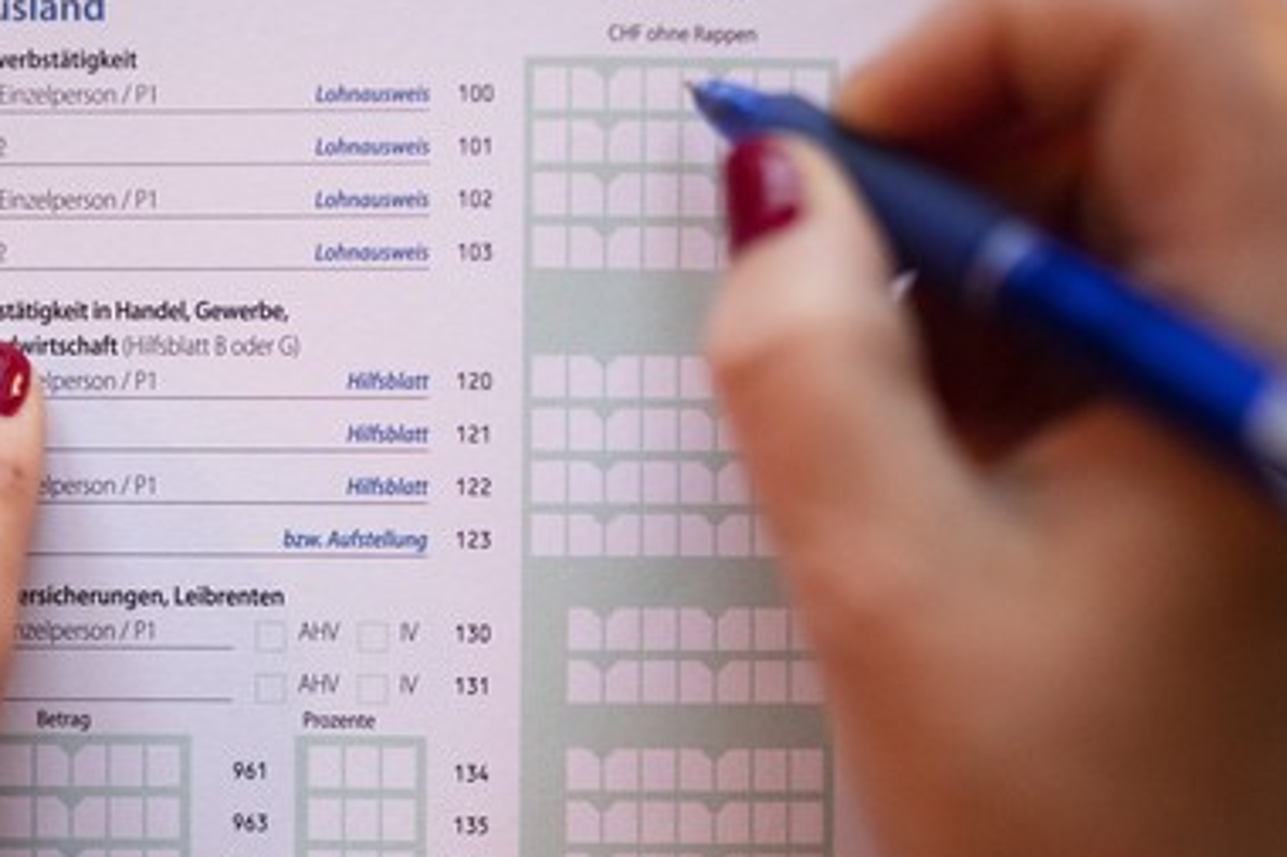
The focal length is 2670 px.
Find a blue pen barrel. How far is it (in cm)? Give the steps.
Pixel: (1058, 296)
Opposite edges: (821, 137), (1248, 414)
Span in the image = sqrt((1248 - 821)**2 + (414 - 137)**2) = 509 px
True span ~ 5.7 cm
Depth = focal length * true span / span in the image = 2670 * 5.7 / 509 = 29.9 cm
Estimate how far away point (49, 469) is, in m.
0.354
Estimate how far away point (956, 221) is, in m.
0.310
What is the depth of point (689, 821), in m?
0.353
